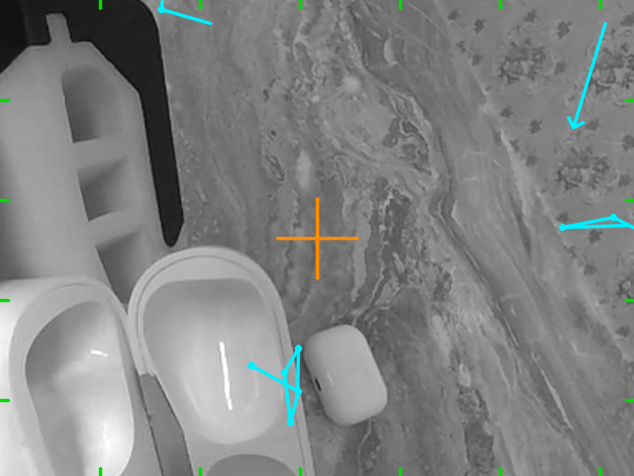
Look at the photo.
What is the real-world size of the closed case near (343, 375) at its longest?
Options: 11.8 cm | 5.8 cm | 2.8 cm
5.8 cm

